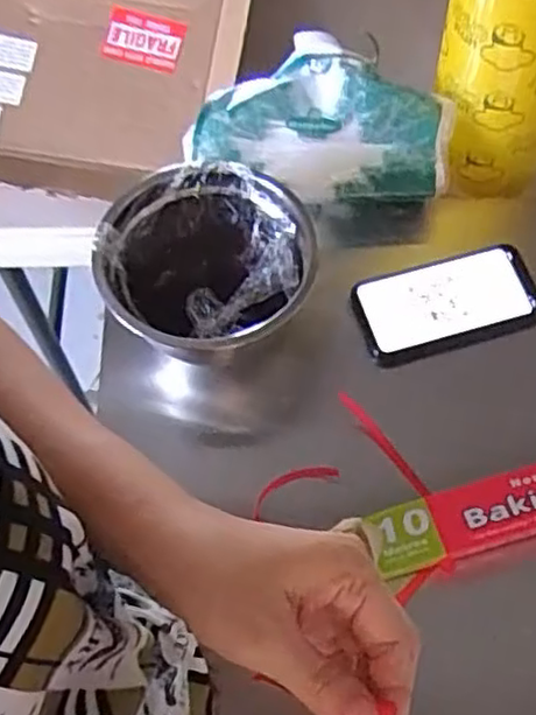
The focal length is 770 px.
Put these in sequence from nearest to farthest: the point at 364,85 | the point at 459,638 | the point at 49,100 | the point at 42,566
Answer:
1. the point at 42,566
2. the point at 459,638
3. the point at 364,85
4. the point at 49,100

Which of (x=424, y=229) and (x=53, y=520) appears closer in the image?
(x=53, y=520)

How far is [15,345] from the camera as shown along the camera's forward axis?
1.266 feet

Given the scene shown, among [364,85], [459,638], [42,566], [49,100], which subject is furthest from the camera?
[49,100]

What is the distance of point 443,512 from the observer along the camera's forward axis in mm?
497

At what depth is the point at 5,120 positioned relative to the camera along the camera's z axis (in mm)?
798

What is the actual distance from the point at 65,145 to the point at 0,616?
0.624 meters

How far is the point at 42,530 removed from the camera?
0.261 m

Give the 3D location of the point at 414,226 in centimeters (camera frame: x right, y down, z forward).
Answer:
(12.7, -10.9, 67.6)

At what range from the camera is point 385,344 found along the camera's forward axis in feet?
1.960

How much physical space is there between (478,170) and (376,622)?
1.673 ft

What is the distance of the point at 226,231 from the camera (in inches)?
23.80

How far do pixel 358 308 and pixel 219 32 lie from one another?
1.189ft

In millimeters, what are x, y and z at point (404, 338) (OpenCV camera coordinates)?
(108, -12, 601)

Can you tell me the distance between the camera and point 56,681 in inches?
10.75

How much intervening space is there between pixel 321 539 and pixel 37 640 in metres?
0.106

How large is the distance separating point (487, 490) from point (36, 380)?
29.7 centimetres

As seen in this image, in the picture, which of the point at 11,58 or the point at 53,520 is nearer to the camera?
the point at 53,520

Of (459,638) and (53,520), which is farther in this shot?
(459,638)

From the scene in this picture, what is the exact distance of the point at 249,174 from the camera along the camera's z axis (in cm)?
58.6

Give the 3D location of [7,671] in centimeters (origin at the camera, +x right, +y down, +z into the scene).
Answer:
(-8.5, 10.3, 24.6)

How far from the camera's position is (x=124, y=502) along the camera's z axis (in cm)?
30.3

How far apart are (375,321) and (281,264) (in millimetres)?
90
